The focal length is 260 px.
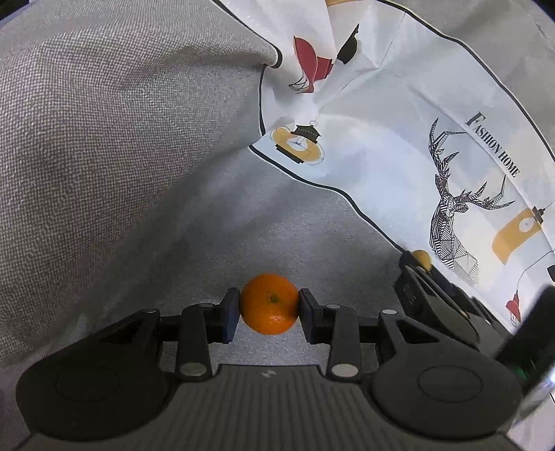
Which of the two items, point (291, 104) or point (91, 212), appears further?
point (291, 104)

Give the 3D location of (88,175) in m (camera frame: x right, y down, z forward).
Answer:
(-0.063, -0.020, 0.071)

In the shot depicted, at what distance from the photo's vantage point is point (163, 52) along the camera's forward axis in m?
0.082

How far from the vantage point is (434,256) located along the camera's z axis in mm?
274

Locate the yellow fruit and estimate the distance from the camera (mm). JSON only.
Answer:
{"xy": [423, 257], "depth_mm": 232}

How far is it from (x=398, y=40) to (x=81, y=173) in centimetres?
33.2

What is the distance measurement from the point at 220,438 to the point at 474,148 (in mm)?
398

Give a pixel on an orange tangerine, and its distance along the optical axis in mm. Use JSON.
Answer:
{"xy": [270, 304], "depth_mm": 133}

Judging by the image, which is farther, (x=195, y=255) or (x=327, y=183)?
(x=327, y=183)

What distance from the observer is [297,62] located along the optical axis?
170 millimetres

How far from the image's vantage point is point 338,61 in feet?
0.815

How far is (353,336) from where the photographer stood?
77 millimetres

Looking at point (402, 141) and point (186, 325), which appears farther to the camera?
point (402, 141)

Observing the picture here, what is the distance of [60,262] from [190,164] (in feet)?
0.251

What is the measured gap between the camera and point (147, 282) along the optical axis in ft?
0.587

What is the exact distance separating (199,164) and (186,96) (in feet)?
0.122

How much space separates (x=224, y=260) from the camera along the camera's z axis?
0.664 feet

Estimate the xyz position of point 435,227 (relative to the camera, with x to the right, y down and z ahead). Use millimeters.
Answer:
(221, -6, 296)

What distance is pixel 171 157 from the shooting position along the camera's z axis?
0.354ft
